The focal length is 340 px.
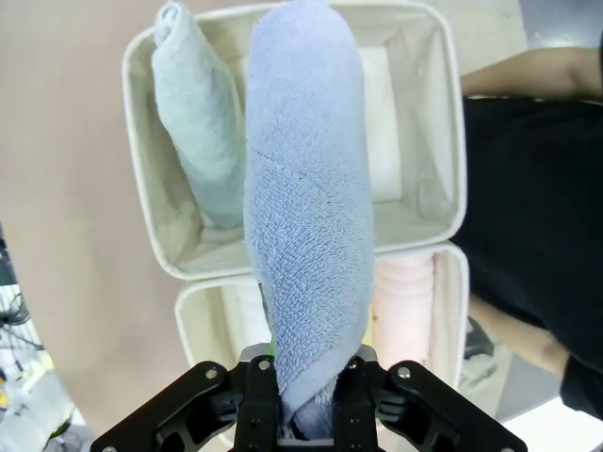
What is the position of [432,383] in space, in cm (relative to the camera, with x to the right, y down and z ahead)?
(3.9, 4.7, 9.5)

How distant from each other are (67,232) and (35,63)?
0.248 m

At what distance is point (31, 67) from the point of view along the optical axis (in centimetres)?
32.3

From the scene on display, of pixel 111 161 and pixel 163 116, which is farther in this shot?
pixel 111 161

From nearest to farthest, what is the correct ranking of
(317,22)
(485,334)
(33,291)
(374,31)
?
(317,22) → (374,31) → (33,291) → (485,334)

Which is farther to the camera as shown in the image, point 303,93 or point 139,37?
point 139,37

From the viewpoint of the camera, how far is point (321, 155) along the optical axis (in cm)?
10.5

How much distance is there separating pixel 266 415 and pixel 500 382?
1.862m

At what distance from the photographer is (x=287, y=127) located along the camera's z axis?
0.349 feet

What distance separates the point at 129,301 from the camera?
43.1 centimetres

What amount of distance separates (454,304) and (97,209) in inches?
17.73

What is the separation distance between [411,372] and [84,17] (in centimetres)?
51.0

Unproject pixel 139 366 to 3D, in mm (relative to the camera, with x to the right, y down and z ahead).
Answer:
(-258, 208, 462)

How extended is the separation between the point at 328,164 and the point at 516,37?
1.677 m

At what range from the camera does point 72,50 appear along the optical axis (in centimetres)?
32.8

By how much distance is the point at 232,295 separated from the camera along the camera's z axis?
0.430 meters

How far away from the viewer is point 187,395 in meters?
0.089

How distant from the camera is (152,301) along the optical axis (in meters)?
0.434

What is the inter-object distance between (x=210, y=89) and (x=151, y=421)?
23.6 cm

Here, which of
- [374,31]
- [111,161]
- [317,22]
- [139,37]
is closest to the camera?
[317,22]

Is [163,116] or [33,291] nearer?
[163,116]

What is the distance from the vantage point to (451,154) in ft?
0.975

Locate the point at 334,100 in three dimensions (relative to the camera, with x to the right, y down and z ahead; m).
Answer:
(0.009, -0.044, 0.108)
